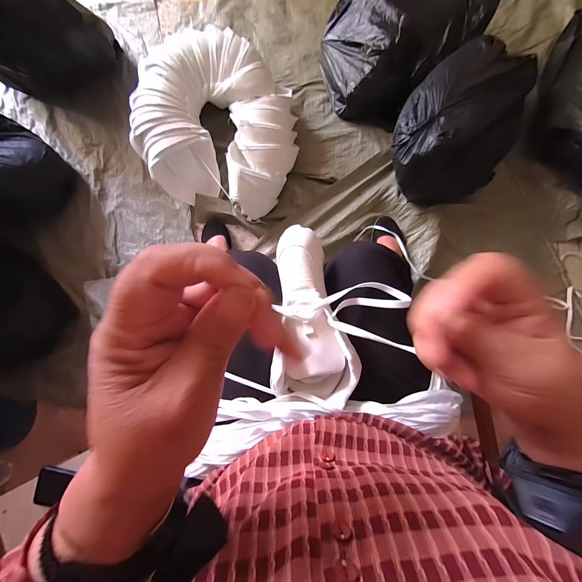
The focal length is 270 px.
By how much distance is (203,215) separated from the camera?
86.4cm

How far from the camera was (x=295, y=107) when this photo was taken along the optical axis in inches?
35.37

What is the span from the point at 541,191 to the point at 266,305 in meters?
1.13

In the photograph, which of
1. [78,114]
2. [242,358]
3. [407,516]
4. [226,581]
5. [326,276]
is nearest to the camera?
[226,581]

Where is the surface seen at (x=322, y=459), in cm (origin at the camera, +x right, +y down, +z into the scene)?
(3.0, 16.0, 25.5)

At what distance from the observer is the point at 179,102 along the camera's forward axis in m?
0.76

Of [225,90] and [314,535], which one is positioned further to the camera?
[225,90]

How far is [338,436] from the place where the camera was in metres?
0.28

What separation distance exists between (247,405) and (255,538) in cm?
15.7

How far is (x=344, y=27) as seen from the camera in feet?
2.56

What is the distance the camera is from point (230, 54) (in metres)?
0.77

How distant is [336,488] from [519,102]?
1002 millimetres

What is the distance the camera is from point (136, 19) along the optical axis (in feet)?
3.19

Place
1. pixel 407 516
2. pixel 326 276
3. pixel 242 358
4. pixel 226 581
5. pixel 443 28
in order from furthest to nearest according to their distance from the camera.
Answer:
pixel 443 28, pixel 326 276, pixel 242 358, pixel 407 516, pixel 226 581

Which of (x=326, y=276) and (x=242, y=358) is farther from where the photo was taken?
(x=326, y=276)

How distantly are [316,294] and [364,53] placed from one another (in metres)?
0.83

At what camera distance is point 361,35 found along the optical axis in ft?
2.48

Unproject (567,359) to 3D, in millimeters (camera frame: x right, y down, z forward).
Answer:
(170, 42, 165)

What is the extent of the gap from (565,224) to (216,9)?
1380 millimetres

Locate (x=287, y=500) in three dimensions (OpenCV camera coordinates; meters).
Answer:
(-0.002, 0.157, 0.200)

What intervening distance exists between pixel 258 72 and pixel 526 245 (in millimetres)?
1013

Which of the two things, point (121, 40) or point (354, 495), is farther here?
point (121, 40)

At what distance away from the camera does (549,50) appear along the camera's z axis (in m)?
0.88
